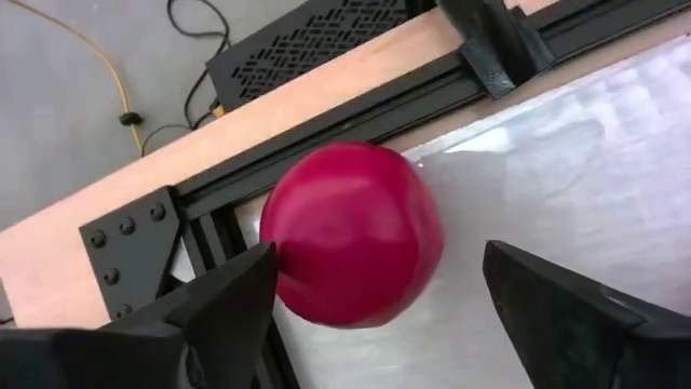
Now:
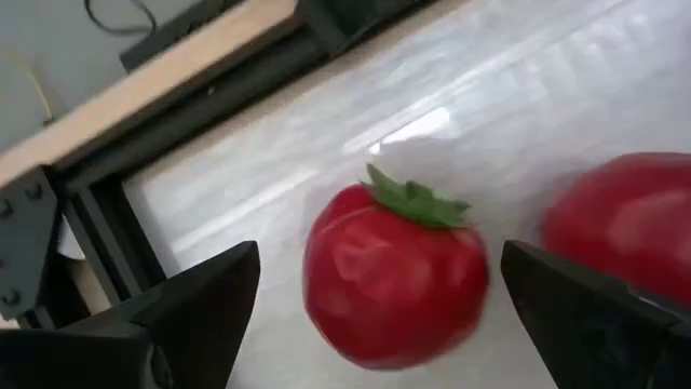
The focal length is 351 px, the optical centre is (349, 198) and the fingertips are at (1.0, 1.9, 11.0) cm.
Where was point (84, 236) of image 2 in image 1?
[200, 262]
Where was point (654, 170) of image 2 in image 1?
out of view
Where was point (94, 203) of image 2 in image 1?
[213, 231]
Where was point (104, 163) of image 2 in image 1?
[224, 191]
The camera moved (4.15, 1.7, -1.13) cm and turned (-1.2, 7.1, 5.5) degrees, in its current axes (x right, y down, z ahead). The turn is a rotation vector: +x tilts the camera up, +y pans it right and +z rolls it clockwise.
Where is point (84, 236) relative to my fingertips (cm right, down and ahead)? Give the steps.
Match in image 1: (200, 262)
Lens distortion: small
Without the rotation = (200, 262) rotated by (1.2, -7.1, -5.5) degrees = (153, 275)
Disparity in x = 153 - 84 = 69 px
Pixels from centre = 153 - 349 = -196 px
Depth = (focal length × move right - pixels from centre × move ahead) / disparity = (351 × 4.15 - (-196) × (-1.13)) / 69 = (1456.65 - 221.48) / 69 = 1235.17 / 69 = 17.9 cm
Right of the camera ≈ -13.7 cm
Down from the camera ≈ 2.0 cm
From the fingertips = (right, down, depth) - fingertips = (-13.7, 2.0, 17.9) - (1.0, 1.9, 11.0) = (-14.7, 0.1, 6.9) cm
Between the fingers? no
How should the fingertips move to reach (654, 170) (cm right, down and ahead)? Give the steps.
Match in image 1: out of view, so can't triangulate
Depth ≈ 11.4 cm
Right of the camera ≈ 10.1 cm
Down from the camera ≈ -0.9 cm
From the fingertips = (right, down, depth) - fingertips = (10.1, -0.9, 11.4) - (1.0, 1.9, 11.0) = (9.1, -2.8, 0.4) cm
Between the fingers? no
